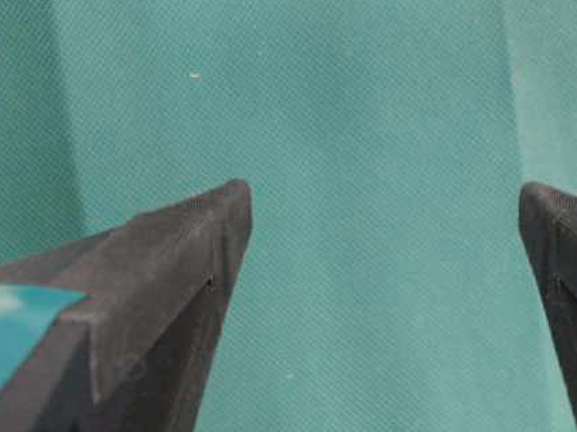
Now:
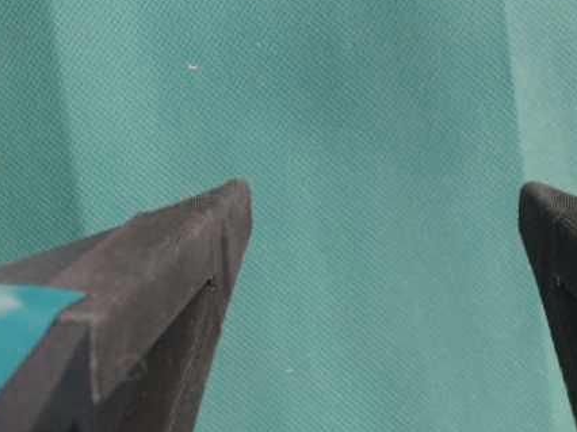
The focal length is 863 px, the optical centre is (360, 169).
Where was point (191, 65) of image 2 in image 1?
[193, 74]
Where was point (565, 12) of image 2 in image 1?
[564, 21]
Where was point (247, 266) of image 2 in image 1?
[248, 272]
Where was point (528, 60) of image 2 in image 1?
[528, 68]
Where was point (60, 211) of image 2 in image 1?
[64, 218]
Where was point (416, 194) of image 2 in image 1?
[416, 201]
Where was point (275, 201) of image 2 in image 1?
[276, 208]
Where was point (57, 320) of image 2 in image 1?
on the gripper
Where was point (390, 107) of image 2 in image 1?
[390, 115]
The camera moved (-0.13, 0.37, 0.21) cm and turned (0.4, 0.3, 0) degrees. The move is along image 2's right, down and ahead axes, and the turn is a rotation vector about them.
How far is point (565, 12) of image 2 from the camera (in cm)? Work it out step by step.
Match in image 1: (564, 21)
Lens distortion: small
Without the rotation = (564, 21) rotated by (-0.4, -0.3, 0) degrees = (559, 27)
Disparity in y = 27 - 12 = 15 px
Pixels from centre = 27 - 169 = -142 px
Depth = (focal length × move down - pixels from centre × move ahead) / disparity = (863 × 0.37 - (-142) × 0.21) / 15 = (319.31 - (-29.82)) / 15 = 349.13 / 15 = 23.3 cm
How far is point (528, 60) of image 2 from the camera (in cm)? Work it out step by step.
Match in image 1: (528, 68)
Lens distortion: small
Without the rotation = (528, 68) rotated by (-0.4, -0.3, 0) degrees = (523, 74)
Disparity in y = 74 - 60 = 14 px
Pixels from centre = 74 - 169 = -95 px
Depth = (focal length × move down - pixels from centre × move ahead) / disparity = (863 × 0.37 - (-95) × 0.21) / 14 = (319.31 - (-19.95)) / 14 = 339.26 / 14 = 24.2 cm
